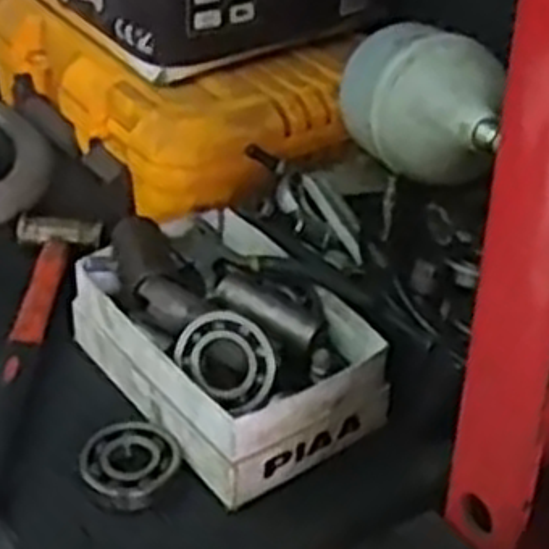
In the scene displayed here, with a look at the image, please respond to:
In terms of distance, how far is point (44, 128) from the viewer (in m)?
1.094

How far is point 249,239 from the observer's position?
923 millimetres

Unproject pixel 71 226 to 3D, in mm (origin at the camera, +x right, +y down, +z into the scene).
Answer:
(-175, -42, 979)

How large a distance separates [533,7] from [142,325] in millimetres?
456

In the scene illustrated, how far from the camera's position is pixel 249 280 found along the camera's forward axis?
79.4cm

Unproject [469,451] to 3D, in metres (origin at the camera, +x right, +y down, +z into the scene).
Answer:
(0.091, 0.083, 0.530)

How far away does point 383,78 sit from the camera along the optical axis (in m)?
0.871

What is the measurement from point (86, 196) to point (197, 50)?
20.1 cm

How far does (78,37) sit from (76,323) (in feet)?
0.980

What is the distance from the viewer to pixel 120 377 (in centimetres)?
81.9

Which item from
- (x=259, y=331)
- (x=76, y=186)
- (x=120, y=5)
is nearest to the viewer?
(x=259, y=331)

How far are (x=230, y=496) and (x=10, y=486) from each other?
0.149 m

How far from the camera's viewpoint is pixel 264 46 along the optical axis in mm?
1005

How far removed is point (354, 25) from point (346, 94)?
138mm

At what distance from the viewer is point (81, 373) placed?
85.1cm

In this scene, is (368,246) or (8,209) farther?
(8,209)

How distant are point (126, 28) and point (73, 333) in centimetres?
27.1

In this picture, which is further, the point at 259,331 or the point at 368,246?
the point at 368,246

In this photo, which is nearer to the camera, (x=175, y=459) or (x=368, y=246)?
(x=175, y=459)

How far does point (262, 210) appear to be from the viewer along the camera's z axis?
35.02 inches

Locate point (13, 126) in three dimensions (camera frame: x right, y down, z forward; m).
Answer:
(-0.255, -0.145, 1.104)

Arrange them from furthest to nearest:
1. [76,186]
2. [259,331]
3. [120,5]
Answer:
[76,186]
[120,5]
[259,331]

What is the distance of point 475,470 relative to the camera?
0.531 m
